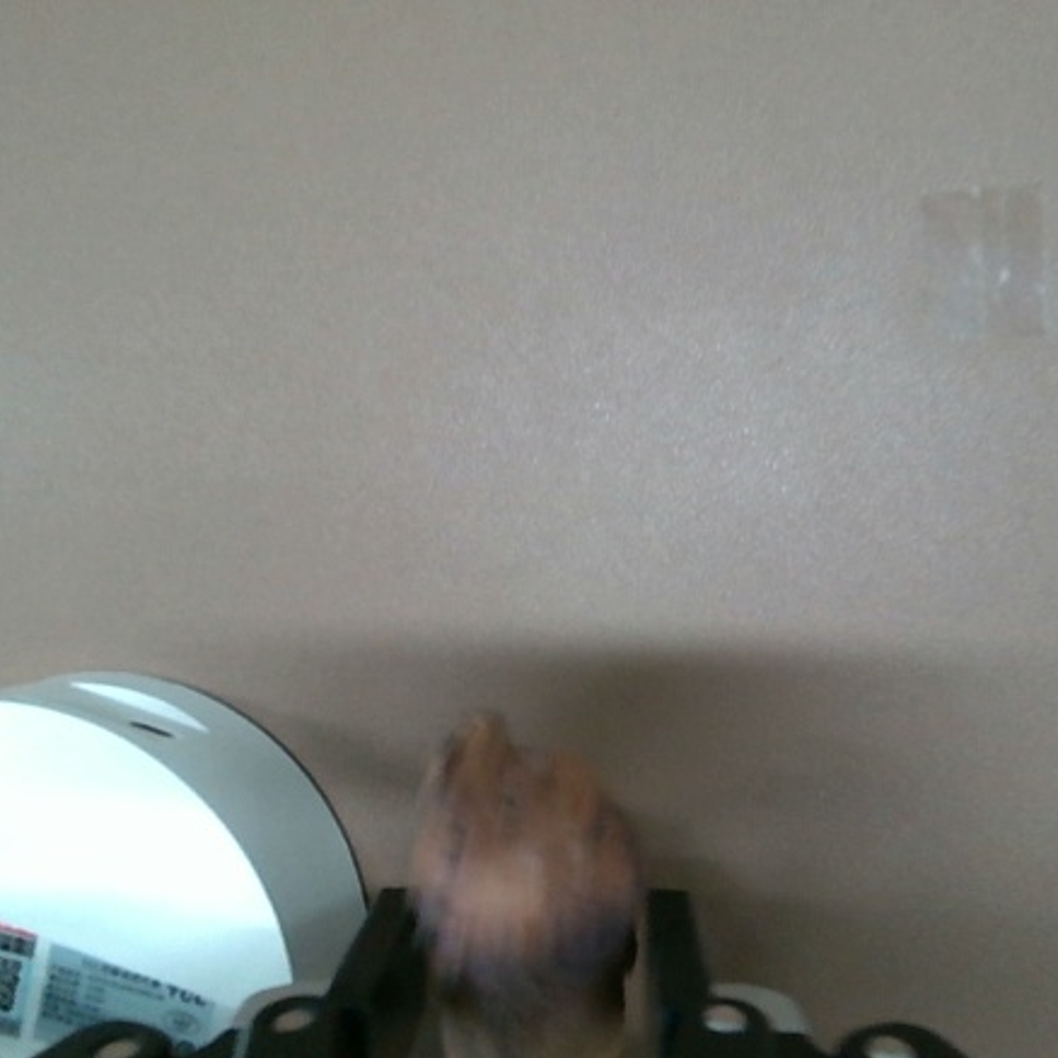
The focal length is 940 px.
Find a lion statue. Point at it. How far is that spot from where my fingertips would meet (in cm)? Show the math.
Where the fingertips would meet: pixel (530, 944), depth ≈ 16.4 cm
Lion statue: pixel (520, 931), depth ≈ 14.0 cm
Forward = object depth − fingertip depth = 14.0 − 16.4 = -2.4 cm
Right of the fingertips ≈ 0.0 cm
Down from the fingertips ≈ -1.1 cm
Total distance = √(forward² + right² + down²) = √((-2.4)² + 0.0² + (-1.1)²) = 2.6 cm
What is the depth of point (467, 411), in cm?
19.0
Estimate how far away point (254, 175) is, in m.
0.192
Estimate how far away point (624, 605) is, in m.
0.189
